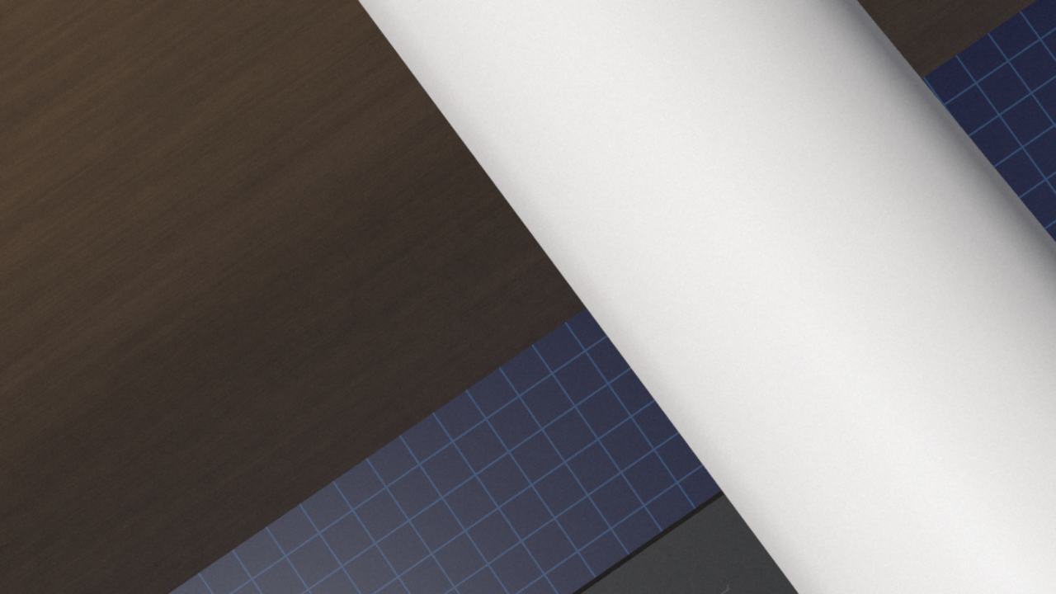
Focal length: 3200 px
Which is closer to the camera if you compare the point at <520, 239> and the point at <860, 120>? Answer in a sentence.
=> The point at <860, 120> is closer.
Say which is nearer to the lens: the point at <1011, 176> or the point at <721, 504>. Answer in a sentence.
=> The point at <721, 504> is closest.
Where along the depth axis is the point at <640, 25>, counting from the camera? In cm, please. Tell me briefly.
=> Looks like 50.5 cm.
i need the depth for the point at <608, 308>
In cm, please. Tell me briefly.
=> About 51.5 cm.
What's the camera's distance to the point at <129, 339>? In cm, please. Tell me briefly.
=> About 127.8 cm.
